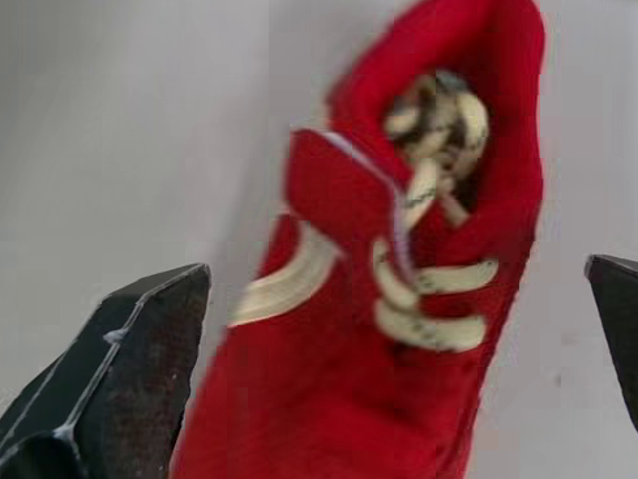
<question>Distance of the surface at (x=364, y=338) from the lens?</question>
<answer>111 mm.</answer>
<question>Distance of the surface at (x=466, y=345) from the lens?</question>
<answer>102 mm.</answer>
<question>Distance of the surface at (x=215, y=232) from the lens?</question>
<answer>134 mm.</answer>
